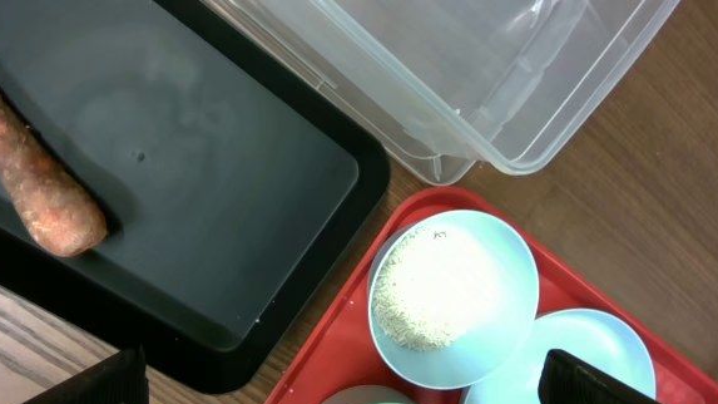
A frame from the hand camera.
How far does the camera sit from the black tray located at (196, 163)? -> It's roughly 10.2 in from the lens.
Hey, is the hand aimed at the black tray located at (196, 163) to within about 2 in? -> Nope.
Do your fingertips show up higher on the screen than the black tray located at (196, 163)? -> Nope.
